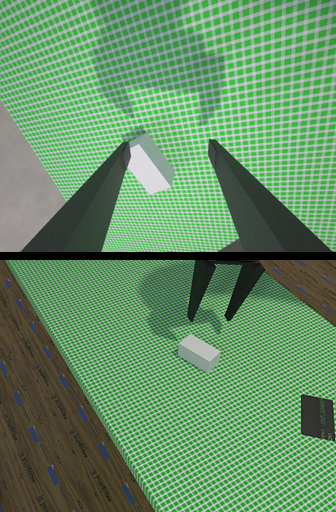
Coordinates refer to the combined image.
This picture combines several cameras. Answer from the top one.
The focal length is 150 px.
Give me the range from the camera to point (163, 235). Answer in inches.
11 inches

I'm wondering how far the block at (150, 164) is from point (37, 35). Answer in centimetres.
20 centimetres

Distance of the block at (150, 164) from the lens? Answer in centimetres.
18 centimetres

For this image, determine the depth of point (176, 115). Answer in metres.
0.18 metres

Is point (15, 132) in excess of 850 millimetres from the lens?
no

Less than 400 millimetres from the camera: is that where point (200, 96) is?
yes

